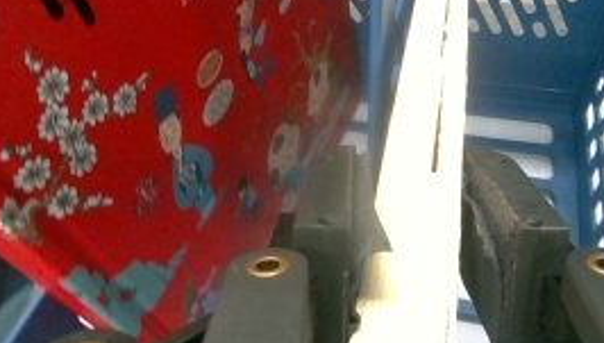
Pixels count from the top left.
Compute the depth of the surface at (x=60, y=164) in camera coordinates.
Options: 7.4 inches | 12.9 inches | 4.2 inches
4.2 inches

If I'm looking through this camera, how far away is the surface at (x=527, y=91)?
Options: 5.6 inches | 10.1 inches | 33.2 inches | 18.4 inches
10.1 inches

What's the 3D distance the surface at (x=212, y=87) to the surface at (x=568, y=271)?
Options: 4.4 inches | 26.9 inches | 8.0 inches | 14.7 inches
4.4 inches

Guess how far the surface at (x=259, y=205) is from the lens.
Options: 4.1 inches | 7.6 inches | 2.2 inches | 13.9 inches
7.6 inches

